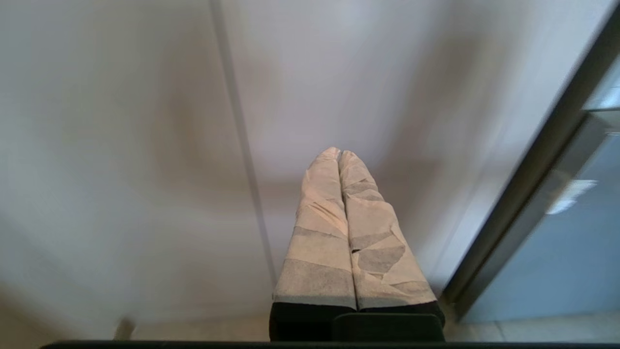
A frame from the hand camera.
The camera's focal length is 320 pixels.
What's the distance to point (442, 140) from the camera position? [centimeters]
around 54.9 cm
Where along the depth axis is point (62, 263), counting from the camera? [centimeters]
around 66.4 cm
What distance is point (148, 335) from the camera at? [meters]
around 0.966 m
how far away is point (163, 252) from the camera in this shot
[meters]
around 0.687 m
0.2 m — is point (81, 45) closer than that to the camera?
no
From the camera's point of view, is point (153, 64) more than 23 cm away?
yes
